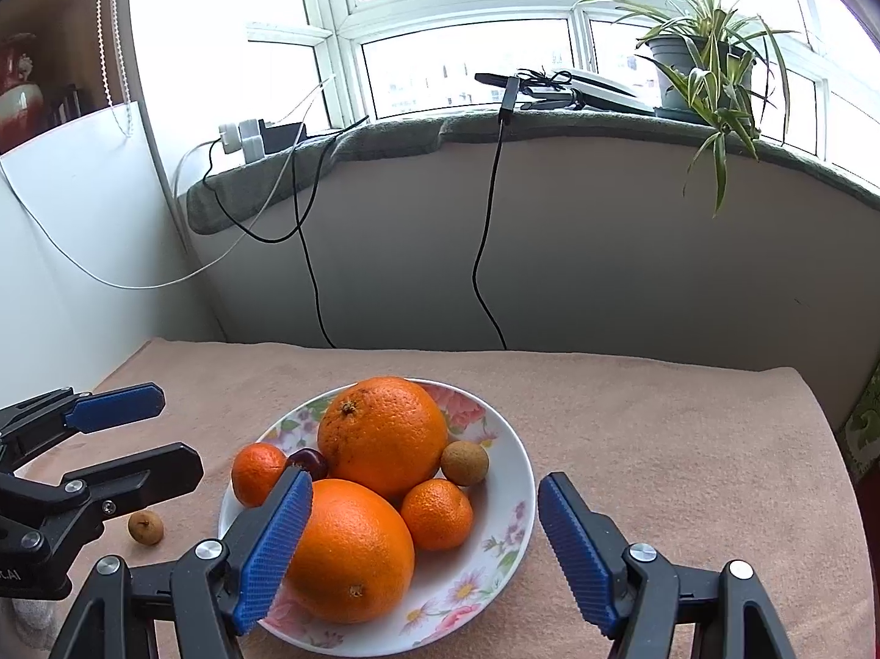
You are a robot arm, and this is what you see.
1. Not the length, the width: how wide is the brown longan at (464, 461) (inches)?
1.0 inches.
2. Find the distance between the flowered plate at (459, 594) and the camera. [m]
0.147 meters.
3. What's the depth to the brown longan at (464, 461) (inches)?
7.4 inches.
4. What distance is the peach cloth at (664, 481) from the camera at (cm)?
18.9 centimeters.
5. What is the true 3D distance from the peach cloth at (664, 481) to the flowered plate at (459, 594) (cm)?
14.2 centimeters.
